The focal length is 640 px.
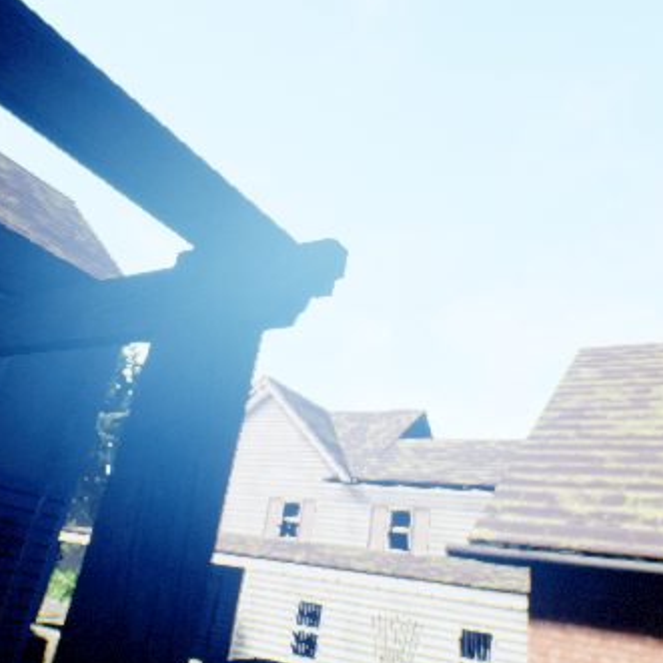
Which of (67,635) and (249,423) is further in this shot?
(249,423)

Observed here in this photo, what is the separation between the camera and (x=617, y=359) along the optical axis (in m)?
12.0

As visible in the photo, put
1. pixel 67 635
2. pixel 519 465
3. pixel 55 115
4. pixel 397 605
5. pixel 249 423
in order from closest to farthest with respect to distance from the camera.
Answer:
1. pixel 55 115
2. pixel 67 635
3. pixel 519 465
4. pixel 397 605
5. pixel 249 423

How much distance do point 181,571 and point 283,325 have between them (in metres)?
0.48

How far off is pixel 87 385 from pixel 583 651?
921 cm

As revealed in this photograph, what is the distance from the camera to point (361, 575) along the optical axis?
19.1 m

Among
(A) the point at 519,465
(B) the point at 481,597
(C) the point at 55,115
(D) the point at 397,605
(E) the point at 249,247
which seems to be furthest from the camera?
(D) the point at 397,605

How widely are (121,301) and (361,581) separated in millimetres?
18863

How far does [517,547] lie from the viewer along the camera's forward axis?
7209 mm

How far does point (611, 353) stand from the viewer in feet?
40.9

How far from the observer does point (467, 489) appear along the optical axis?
23.5 meters

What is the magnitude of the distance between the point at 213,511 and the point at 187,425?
0.18 meters

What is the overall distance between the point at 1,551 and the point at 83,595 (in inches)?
446

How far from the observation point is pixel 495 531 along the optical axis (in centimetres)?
744

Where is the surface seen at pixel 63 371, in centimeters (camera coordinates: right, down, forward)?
(-492, 68, 1196)

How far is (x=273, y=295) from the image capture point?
1296 millimetres

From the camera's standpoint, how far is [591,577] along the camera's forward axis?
6907mm

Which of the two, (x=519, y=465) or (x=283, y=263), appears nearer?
(x=283, y=263)

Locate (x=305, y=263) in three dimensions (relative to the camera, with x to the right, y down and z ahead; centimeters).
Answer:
(-5, -14, 128)

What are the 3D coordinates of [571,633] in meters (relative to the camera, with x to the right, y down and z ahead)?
(2.41, 2.98, 6.83)

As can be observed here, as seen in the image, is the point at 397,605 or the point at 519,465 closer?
the point at 519,465

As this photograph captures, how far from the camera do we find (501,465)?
79.4 ft

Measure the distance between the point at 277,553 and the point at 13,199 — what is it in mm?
13832
